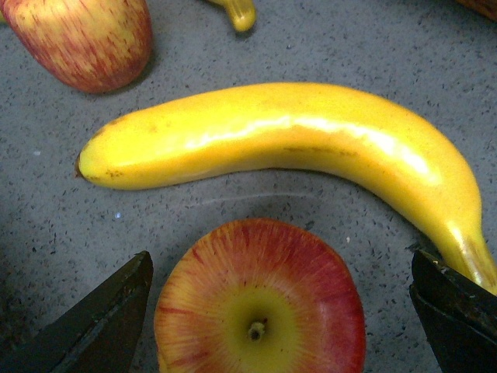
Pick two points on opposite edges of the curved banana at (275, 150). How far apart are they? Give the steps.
Real size ≈ 15.7 cm
Endpoints: (134, 111), (480, 207)
Apparent size = √((480 − 134)² + (207 − 111)²) = 359 px
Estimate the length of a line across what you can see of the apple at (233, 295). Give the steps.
Real size ≈ 5.7 cm
Endpoints: (160, 295), (358, 295)
Apparent size = 358 − 160 = 198 px
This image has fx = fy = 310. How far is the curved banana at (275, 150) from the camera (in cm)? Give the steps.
Distance = focal length × real size / apparent size = 310 × 15.7 / 359 = 13.6 cm
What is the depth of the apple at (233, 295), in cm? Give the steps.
Distance = focal length × real size / apparent size = 310 × 5.7 / 198 = 8.9 cm
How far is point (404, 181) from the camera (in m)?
0.13
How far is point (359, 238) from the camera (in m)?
0.15
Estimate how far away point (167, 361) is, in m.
0.08
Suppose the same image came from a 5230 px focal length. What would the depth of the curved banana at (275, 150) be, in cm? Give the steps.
Distance = focal length × real size / apparent size = 5230 × 15.7 / 359 = 228.7 cm
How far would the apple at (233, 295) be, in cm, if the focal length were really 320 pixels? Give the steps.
Distance = focal length × real size / apparent size = 320 × 5.7 / 198 = 9.2 cm
